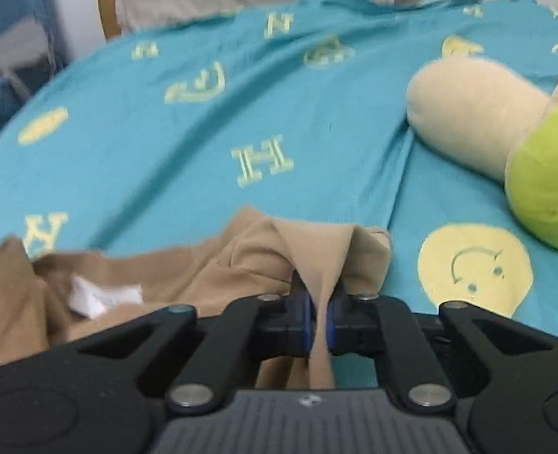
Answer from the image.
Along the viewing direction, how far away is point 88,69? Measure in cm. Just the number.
50.0
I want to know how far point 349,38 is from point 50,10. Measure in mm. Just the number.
829
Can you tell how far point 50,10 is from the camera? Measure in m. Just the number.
0.819
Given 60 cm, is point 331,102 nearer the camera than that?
yes
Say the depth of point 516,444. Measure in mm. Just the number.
44
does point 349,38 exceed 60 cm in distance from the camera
no
